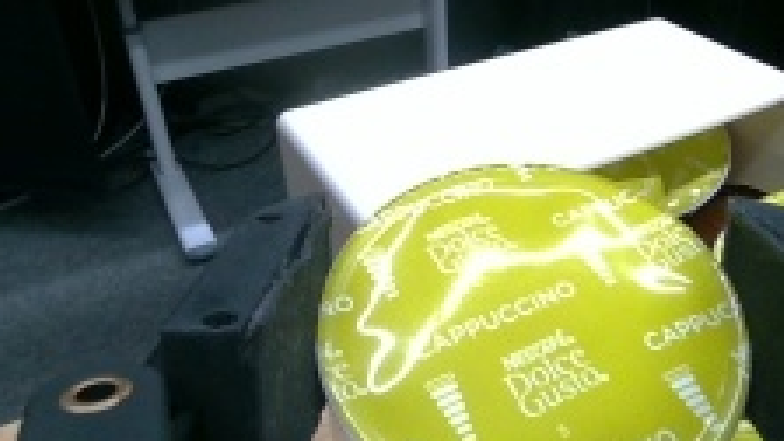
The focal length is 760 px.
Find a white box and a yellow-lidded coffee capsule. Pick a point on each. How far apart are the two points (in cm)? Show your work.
White box: pixel (579, 103), depth ≈ 20.7 cm
Yellow-lidded coffee capsule: pixel (537, 348), depth ≈ 8.6 cm
Offset across the image ≈ 5.1 cm
Depth offset = 20.7 - 8.6 = 12.1 cm
Straight-line distance = √(offset across the image² + depth offset²) = √(5.1² + 12.1²) = 13.1 cm
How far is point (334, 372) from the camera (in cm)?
8.7
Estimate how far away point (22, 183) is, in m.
1.58
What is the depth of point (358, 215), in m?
0.17
